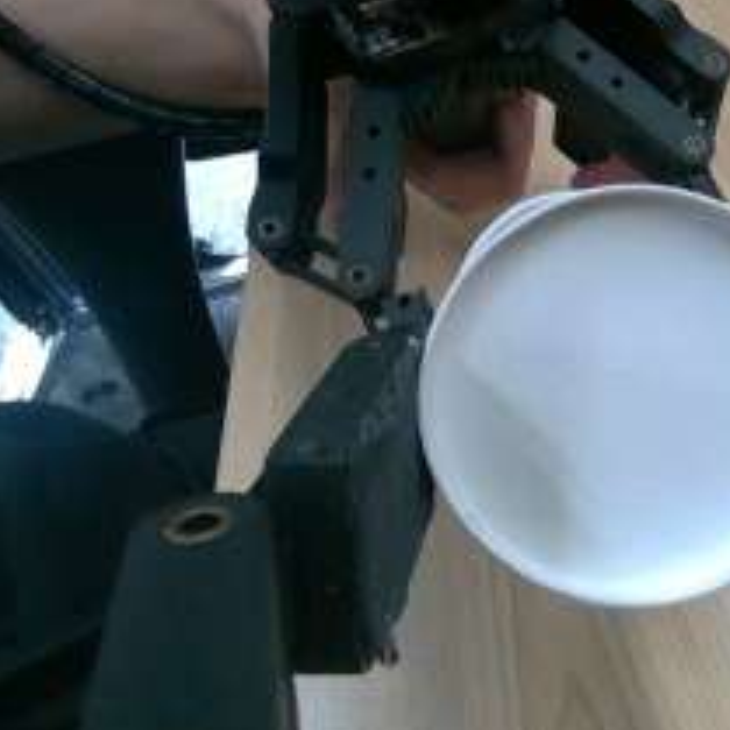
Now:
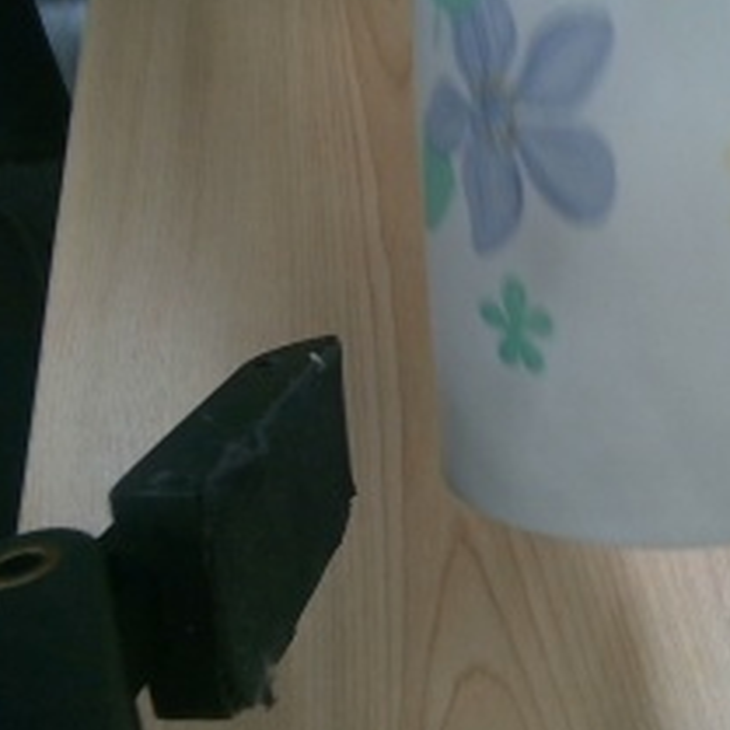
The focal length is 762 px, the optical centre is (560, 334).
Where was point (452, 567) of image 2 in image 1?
[566, 720]
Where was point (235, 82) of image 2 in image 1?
[357, 319]
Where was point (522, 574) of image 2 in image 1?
[633, 722]
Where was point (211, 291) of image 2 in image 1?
hidden
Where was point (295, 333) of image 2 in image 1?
hidden
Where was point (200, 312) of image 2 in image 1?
hidden
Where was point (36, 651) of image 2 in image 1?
on the gripper
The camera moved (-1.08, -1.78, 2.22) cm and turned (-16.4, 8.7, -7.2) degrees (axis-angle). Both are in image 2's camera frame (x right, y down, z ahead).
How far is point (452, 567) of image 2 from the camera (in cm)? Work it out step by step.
In image 1: (566, 720)
Lens distortion: small
With the camera's turn undone = (566, 720) rotated by (16.4, -8.7, 7.2) degrees = (422, 469)
Parallax in y = 469 - 567 = -98 px
Pixels from centre = 469 - 334 = 135 px
Depth = (focal length · move down - pixels from centre · move ahead) / parallax = (762 · (-1.78) - 135 · 2.22) / (-98) = (-1356.36 - 299.7) / (-98) = -1656.06 / (-98) = 16.9 cm
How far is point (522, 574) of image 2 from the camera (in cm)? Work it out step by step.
In image 1: (633, 722)
Lens distortion: small
With the camera's turn undone = (633, 722) rotated by (16.4, -8.7, 7.2) degrees = (483, 475)
Parallax in y = 475 - 574 = -99 px
Pixels from centre = 475 - 334 = 141 px
Depth = (focal length · move down - pixels from centre · move ahead) / parallax = (762 · (-1.78) - 141 · 2.22) / (-99) = (-1356.36 - 313.02) / (-99) = -1669.38 / (-99) = 16.9 cm
